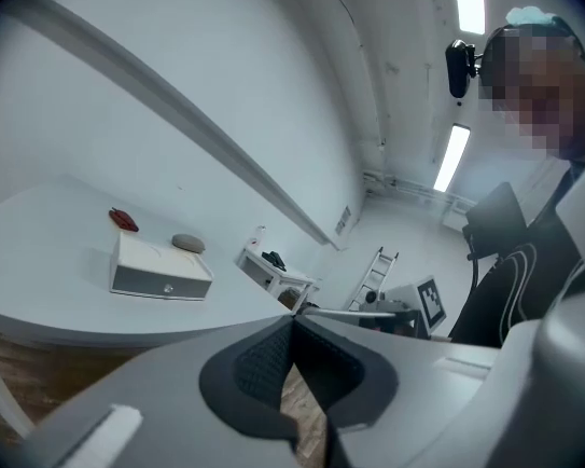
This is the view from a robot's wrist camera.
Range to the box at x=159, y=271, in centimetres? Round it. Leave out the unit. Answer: 29
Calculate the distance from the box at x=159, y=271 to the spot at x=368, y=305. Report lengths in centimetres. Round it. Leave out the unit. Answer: 41
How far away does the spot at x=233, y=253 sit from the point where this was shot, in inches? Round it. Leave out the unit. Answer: 64
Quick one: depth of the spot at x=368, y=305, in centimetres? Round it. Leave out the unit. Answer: 21
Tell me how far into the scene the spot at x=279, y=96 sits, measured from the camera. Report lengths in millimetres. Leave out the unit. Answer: 1167
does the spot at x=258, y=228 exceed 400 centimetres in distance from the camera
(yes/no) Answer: No
